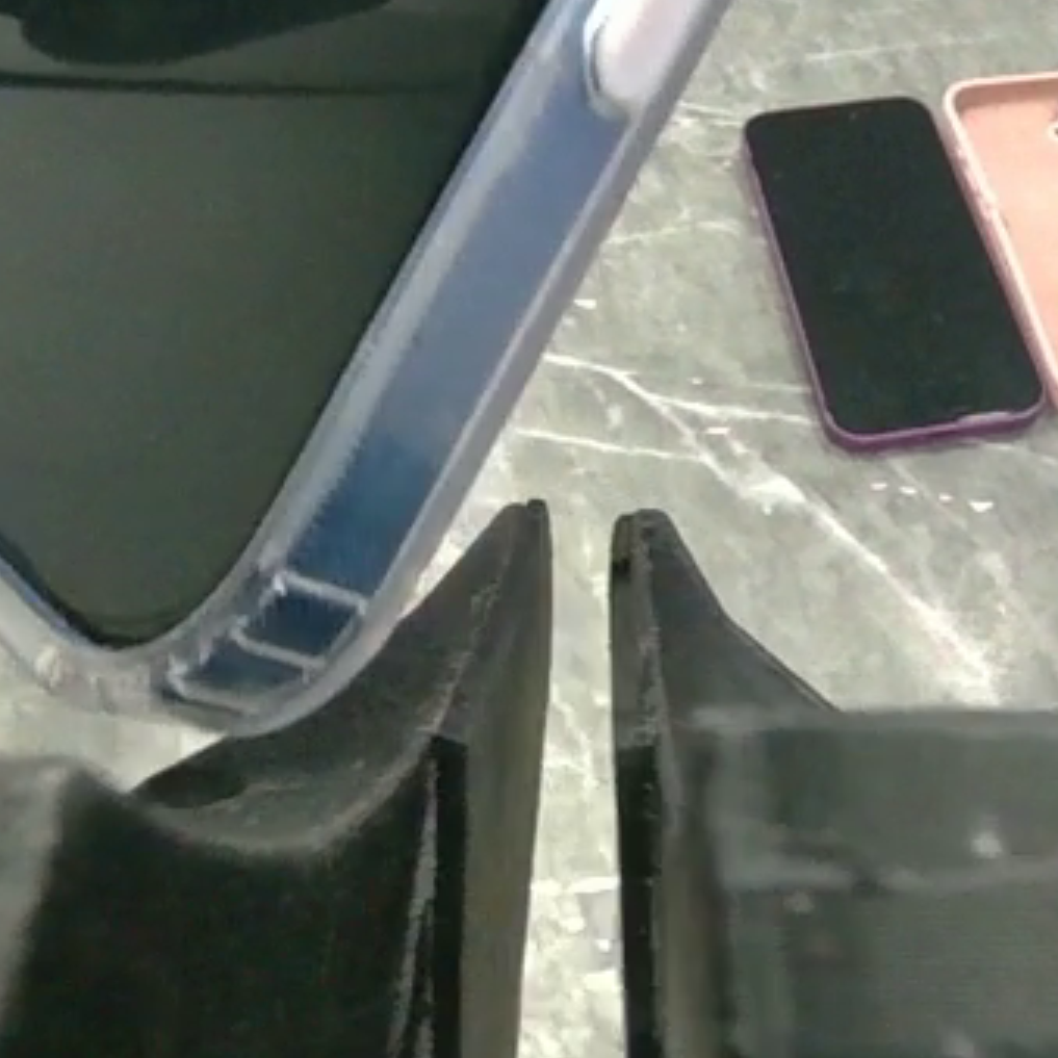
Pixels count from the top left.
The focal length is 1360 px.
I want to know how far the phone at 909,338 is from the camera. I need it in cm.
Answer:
~43.5 centimetres
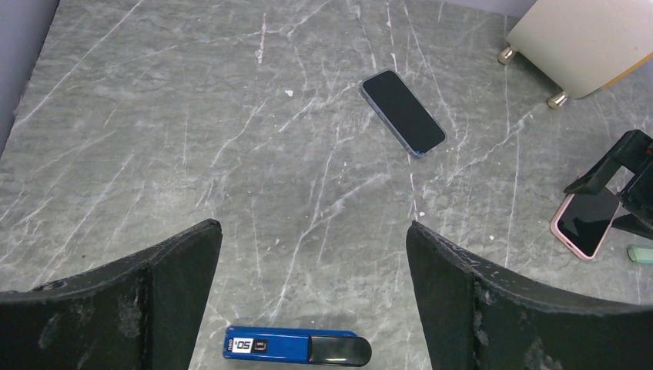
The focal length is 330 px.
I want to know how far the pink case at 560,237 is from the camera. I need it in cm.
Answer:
~50.2 centimetres
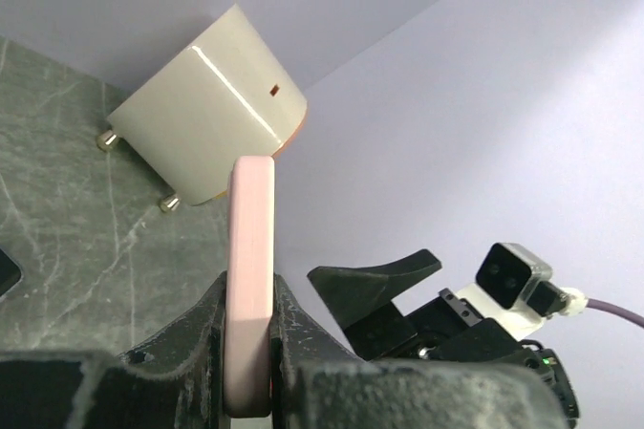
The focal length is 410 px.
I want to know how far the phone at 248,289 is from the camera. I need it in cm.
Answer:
~10.6 centimetres
